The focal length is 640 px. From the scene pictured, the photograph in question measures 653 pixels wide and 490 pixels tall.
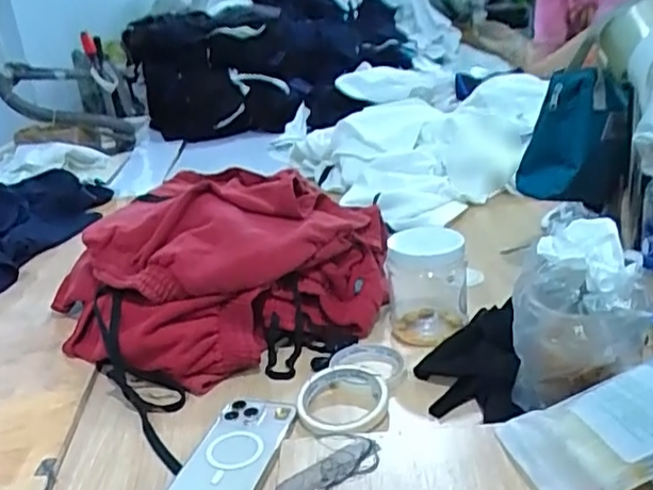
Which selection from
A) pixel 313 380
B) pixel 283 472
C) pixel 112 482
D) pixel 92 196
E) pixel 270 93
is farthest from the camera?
pixel 270 93

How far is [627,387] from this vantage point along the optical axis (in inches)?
20.86

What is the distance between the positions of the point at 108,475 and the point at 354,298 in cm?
36.2

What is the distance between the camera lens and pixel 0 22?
247.8cm

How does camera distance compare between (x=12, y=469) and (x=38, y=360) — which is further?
(x=38, y=360)

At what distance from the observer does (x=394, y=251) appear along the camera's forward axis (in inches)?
29.47

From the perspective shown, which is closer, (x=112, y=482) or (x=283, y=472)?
(x=283, y=472)

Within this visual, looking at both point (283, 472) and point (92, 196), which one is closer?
point (283, 472)

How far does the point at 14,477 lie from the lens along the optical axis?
0.60 m

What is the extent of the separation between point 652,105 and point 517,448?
450mm

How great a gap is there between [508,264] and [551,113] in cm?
26.0

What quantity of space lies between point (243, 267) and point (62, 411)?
255 mm

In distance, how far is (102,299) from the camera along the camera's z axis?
2.533ft

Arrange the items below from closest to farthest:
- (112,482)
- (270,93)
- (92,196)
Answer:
(112,482), (92,196), (270,93)

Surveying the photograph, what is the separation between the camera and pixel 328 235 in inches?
32.66

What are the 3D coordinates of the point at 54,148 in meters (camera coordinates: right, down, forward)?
(-0.704, -0.250, 1.652)

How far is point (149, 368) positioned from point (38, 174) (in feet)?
3.31

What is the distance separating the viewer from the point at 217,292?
751 millimetres

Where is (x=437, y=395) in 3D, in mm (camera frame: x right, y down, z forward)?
(119, 162, 686)

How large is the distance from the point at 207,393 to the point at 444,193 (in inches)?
24.79

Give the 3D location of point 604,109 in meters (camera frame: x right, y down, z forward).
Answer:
(0.361, -0.176, 0.834)

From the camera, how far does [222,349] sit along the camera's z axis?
0.74 m

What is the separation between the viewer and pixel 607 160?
2.791 feet
